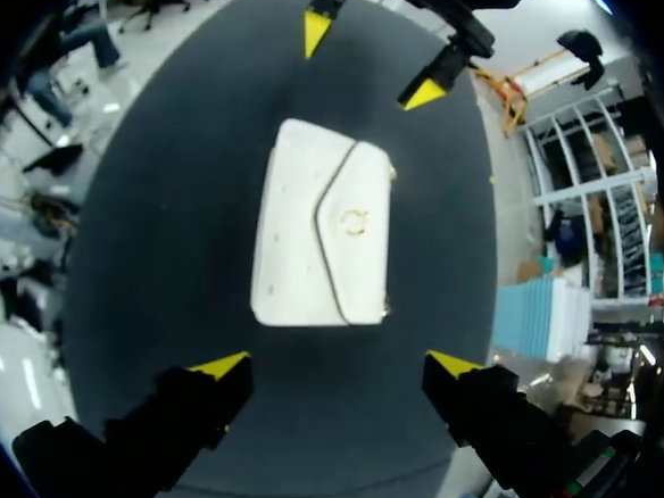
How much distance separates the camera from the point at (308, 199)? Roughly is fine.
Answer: 9 inches
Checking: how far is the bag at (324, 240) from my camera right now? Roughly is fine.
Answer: 9 inches
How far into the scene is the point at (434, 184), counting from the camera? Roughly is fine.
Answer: 14 inches
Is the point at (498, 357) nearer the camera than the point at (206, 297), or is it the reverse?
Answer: The point at (206, 297)
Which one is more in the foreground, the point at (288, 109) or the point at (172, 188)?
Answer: The point at (172, 188)
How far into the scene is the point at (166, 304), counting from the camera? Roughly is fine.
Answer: 8 inches
